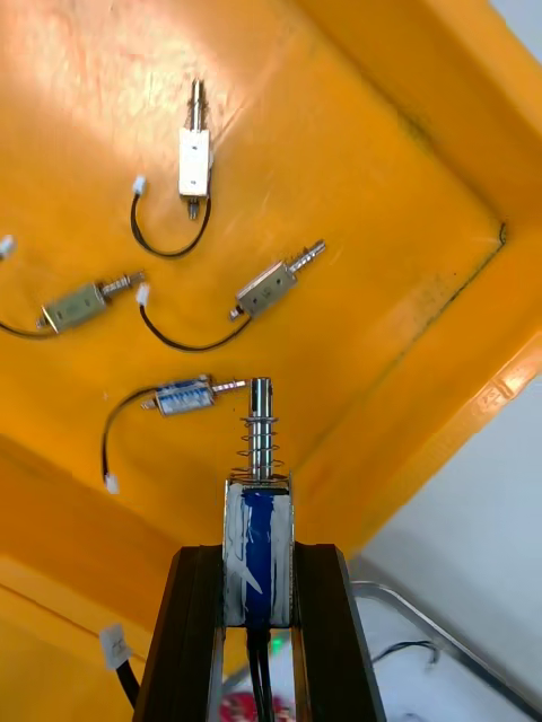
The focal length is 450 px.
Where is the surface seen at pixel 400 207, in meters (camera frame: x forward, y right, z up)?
(0.233, 0.074, 0.075)

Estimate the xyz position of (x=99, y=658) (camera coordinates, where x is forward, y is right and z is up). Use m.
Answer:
(0.218, -0.080, -0.153)

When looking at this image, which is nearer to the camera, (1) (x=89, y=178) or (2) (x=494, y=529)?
(1) (x=89, y=178)

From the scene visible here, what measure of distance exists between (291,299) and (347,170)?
7.1cm

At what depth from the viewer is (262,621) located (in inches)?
3.63

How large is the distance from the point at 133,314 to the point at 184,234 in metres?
0.050

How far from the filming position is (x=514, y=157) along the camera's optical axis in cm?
19.1

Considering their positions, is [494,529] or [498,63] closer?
[498,63]

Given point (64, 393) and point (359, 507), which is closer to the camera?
point (359, 507)

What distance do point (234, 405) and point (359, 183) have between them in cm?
13.8

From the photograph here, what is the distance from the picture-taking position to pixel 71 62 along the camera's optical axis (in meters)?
0.202

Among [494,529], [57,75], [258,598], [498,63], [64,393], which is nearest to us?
[258,598]

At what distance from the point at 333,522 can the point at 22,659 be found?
24.2 centimetres

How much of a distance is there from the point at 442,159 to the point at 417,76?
49 mm

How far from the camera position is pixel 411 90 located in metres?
0.202

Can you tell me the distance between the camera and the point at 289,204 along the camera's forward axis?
0.747ft

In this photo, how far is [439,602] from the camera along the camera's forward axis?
314mm

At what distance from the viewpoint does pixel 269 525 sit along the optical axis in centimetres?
9.5

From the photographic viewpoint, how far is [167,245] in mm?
228

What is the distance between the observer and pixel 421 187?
0.758 feet

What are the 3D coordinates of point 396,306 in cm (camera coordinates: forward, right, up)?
(24.8, 7.6, 2.4)

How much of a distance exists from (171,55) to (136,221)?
7.8 centimetres

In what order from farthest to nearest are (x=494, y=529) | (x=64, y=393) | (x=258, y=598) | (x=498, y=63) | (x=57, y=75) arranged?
(x=494, y=529) → (x=64, y=393) → (x=57, y=75) → (x=498, y=63) → (x=258, y=598)
